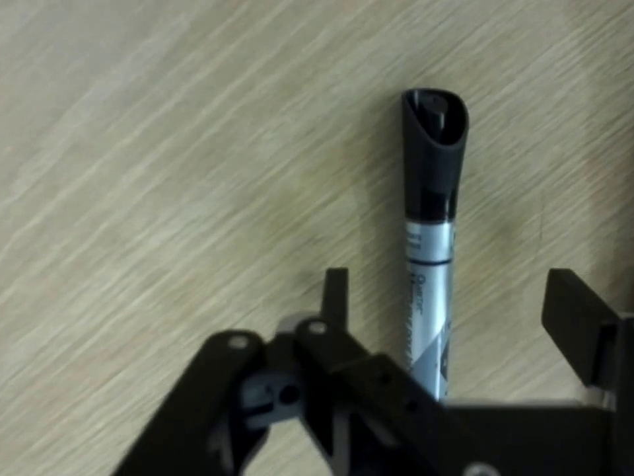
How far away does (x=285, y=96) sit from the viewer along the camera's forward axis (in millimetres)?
151

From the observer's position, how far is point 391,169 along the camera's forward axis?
15.8 centimetres

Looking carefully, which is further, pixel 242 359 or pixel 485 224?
pixel 485 224

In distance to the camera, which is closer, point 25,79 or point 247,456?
point 247,456

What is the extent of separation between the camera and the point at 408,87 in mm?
151

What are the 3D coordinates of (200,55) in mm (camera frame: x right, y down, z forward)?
(-34, -54, 148)

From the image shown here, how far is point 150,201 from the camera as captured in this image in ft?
0.526

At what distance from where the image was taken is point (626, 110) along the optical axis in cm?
15.4

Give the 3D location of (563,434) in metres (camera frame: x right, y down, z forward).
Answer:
(0.045, 0.036, 0.085)

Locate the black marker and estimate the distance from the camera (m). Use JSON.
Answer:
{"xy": [430, 264], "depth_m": 0.153}

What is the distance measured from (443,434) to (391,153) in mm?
100

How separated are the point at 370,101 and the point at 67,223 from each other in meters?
0.104

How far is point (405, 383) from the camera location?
92 mm

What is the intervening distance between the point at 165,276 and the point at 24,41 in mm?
79

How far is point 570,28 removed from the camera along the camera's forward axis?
146 mm

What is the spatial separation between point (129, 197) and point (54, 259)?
33mm

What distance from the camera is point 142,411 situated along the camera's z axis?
0.182m

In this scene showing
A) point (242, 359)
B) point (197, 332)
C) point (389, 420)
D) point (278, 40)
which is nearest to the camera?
point (389, 420)
